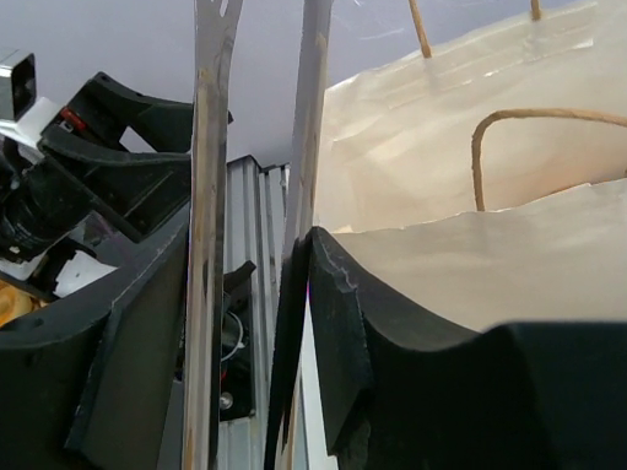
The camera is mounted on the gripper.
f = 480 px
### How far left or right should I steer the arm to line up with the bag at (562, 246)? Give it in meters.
0.19 meters right

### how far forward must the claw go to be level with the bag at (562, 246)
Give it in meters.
0.08 meters

